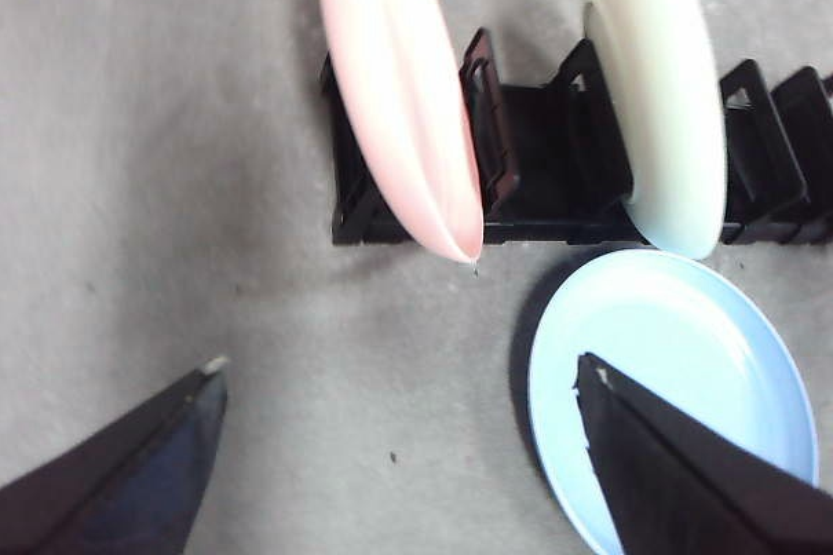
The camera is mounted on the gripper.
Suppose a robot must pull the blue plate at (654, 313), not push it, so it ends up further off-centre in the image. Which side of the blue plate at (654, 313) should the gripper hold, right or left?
Right
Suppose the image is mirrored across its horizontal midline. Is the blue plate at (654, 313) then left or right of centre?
Right
